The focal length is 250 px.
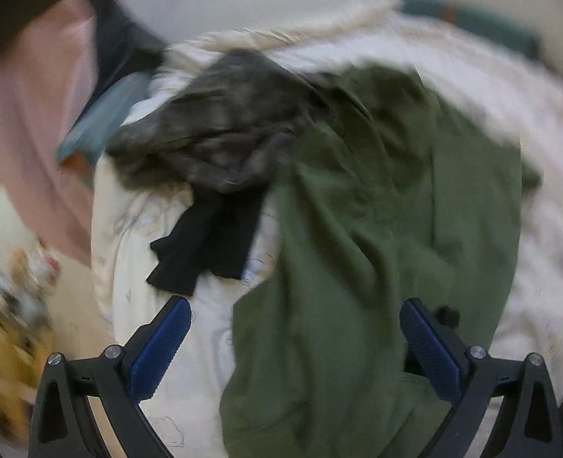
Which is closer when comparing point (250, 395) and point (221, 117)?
point (250, 395)

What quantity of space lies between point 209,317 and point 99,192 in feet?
1.04

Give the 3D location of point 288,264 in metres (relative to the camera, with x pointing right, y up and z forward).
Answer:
(0.008, -0.039, 0.266)

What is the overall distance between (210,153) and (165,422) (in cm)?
37.6

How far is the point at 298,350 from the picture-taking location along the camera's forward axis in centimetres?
22.3

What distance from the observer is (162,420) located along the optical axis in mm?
196

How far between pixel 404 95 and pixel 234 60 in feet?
0.99

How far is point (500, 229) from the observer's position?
22.8cm

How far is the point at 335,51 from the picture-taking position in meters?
0.66

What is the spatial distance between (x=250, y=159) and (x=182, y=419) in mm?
350

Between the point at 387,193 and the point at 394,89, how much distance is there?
0.552 feet

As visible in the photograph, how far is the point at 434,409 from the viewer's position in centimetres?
15.6

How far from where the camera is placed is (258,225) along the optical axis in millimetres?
337

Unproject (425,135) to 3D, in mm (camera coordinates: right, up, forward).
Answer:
(212, 139, 302)

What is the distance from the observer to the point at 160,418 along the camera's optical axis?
0.20m

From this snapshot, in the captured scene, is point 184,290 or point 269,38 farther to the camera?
point 269,38

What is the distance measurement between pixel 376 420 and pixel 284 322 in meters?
0.14

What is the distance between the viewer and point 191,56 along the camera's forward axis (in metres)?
0.72

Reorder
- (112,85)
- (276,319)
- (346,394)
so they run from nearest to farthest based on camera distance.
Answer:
(346,394)
(276,319)
(112,85)

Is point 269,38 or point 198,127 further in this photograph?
point 269,38

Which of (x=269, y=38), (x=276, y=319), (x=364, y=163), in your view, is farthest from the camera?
(x=269, y=38)

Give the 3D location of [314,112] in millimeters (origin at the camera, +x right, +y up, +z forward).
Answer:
(50, 185, 359)

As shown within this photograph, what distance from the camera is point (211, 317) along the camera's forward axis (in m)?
0.28
